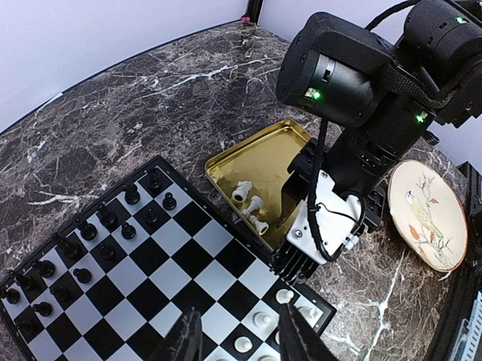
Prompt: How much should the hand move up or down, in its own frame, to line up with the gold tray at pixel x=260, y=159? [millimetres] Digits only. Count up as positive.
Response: -30

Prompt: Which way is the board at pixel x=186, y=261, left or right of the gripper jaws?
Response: left

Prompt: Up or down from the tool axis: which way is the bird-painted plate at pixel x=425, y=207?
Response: down

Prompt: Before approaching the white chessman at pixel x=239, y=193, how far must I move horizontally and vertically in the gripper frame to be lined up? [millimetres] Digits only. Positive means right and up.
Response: (2, -50)

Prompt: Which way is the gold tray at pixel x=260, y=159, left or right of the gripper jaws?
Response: right

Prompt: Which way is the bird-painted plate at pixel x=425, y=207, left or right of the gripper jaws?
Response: right

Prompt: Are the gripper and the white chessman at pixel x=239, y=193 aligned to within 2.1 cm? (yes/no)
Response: no

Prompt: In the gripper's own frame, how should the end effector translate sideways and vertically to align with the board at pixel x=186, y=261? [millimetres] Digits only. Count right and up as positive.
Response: (-52, -90)

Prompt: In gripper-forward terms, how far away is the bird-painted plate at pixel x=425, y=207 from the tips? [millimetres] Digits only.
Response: 243

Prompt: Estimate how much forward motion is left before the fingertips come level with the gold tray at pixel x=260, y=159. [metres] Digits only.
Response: 0.274

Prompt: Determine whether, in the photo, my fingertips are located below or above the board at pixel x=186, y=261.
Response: below

